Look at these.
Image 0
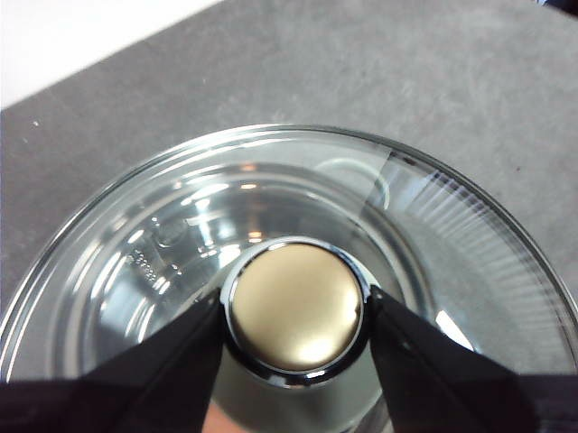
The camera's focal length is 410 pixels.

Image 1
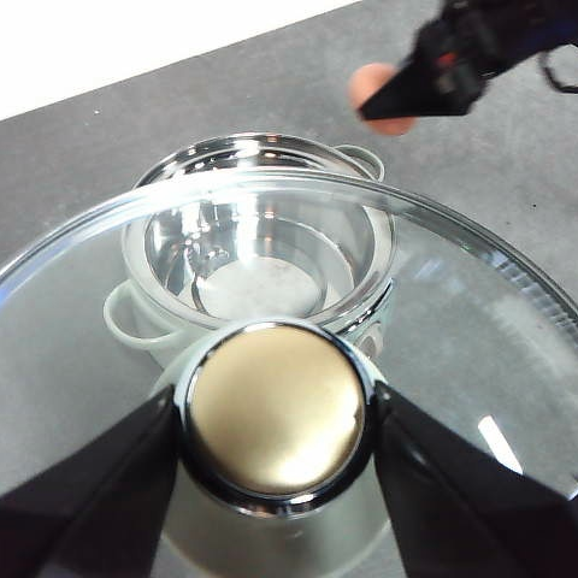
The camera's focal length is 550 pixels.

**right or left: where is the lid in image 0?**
Left.

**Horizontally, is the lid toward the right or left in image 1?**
Right.

